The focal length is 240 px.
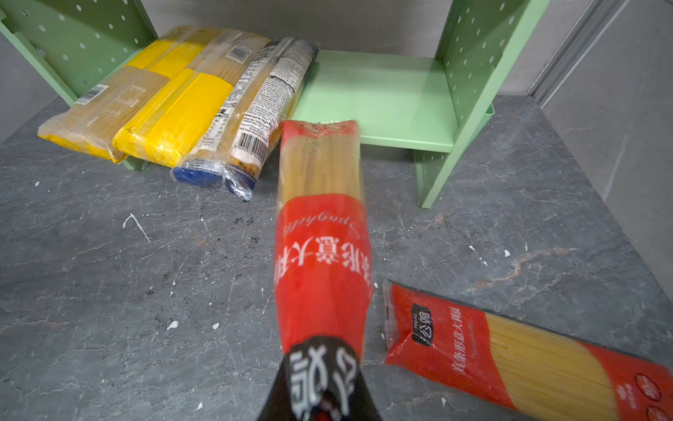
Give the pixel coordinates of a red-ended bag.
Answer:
(320, 219)

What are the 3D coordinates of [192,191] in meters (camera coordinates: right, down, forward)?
(-0.218, -0.030, 0.398)

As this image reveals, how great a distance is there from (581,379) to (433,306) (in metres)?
0.146

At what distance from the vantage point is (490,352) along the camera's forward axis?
244 mm

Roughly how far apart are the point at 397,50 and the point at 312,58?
11.08 inches

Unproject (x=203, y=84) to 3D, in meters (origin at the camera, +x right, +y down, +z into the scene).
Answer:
(-0.144, -0.144, 0.288)

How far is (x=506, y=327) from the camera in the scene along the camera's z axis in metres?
0.261

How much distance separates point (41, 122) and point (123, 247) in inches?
16.60

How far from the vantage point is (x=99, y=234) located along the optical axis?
0.357m

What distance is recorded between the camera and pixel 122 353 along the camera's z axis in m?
0.272

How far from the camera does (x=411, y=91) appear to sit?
328 mm

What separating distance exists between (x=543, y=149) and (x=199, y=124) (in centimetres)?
58.3

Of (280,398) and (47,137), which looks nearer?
(280,398)

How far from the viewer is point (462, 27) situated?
303 millimetres

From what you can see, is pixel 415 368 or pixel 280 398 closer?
pixel 280 398

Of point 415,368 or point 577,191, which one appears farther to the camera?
point 577,191

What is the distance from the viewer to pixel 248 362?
26.7 centimetres

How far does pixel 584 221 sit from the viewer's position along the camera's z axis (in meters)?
0.361
